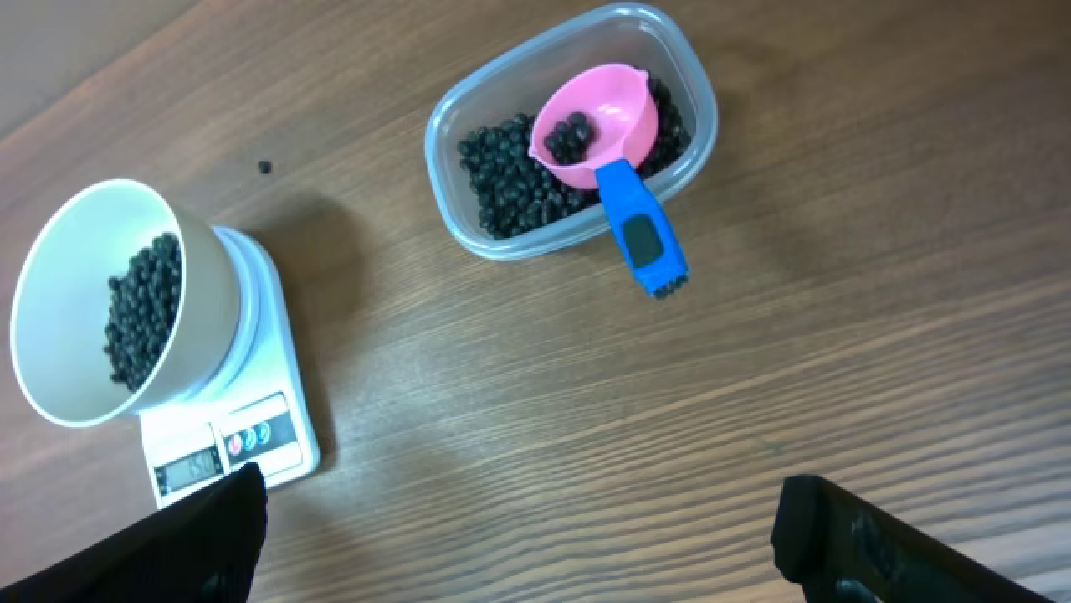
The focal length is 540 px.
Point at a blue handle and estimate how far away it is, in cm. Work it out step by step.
Position in the image: (641, 226)
Opposite edges: (618, 239), (664, 216)
Size in pixels = √((664 - 618)² + (239 - 216)²) = 51 px
Real size ≈ 2.4 cm
Distance from the camera = focal length × real size / size in pixels = 540 × 2.4 / 51 = 25.4 cm
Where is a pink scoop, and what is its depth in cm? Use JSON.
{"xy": [608, 92], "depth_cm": 33.1}
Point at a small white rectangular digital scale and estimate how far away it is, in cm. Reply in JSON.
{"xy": [236, 424], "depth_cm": 40.6}
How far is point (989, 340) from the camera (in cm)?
28.1
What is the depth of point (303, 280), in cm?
43.4
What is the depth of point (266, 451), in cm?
39.7
